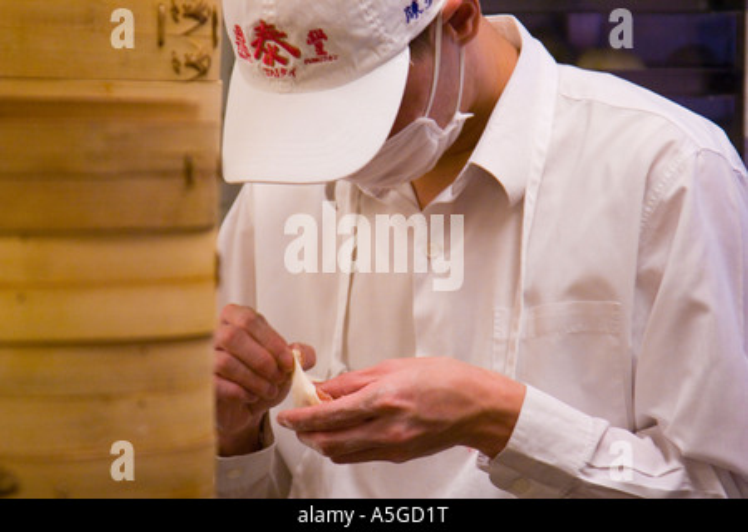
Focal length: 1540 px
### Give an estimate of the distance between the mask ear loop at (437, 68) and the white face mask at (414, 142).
2 inches

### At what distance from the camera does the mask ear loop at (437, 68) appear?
47 inches

